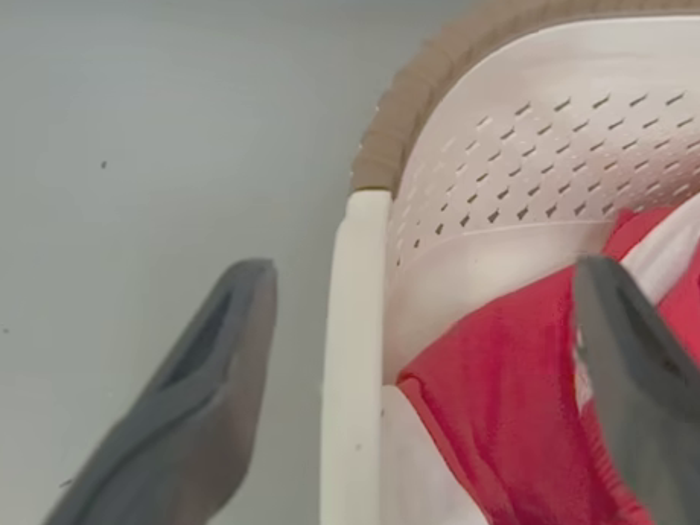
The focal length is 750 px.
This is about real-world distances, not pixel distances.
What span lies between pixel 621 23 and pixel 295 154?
0.165m

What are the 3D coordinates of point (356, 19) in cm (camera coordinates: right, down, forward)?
(0.3, -11.1, 33.9)

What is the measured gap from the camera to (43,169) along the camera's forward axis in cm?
31.7

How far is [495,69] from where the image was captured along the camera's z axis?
0.207 m

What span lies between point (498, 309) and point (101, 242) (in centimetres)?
16.1

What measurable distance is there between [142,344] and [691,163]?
8.80 inches

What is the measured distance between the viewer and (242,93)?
0.330 meters

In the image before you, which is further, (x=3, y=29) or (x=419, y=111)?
(x=3, y=29)

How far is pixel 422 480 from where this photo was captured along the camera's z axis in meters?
0.220

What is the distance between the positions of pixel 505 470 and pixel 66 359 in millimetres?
173

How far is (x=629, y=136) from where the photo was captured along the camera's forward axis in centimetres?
25.0

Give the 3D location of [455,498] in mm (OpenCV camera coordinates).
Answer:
(30, 67, 215)

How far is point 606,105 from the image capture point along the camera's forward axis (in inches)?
9.13

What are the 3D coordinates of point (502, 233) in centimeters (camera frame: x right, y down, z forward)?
(6.3, -1.2, 30.5)

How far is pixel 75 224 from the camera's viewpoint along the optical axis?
12.36 inches

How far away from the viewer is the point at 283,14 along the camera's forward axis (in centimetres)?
33.8

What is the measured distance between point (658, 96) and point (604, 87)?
0.065 ft

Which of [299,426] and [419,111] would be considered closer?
[419,111]

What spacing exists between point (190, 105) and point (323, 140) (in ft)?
0.190

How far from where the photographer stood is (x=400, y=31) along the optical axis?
0.339m
